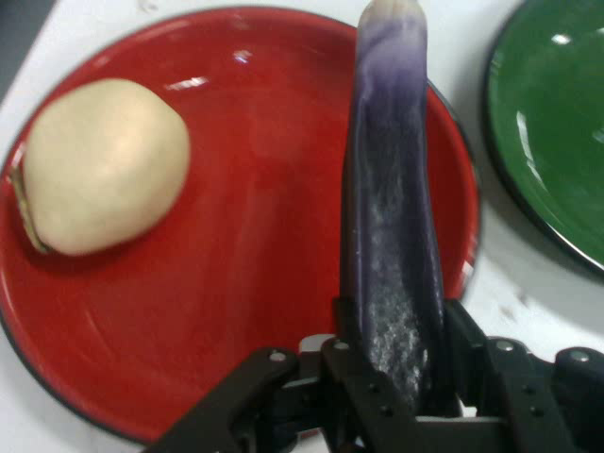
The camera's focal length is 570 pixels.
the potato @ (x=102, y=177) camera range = 10 in.
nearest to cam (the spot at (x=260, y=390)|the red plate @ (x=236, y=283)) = The spot at (x=260, y=390).
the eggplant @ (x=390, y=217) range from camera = 7 in.
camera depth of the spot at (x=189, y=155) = 12 in.
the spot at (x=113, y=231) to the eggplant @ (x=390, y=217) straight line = 6 in.
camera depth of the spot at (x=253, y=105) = 13 in.
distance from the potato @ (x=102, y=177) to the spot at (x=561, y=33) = 11 in.
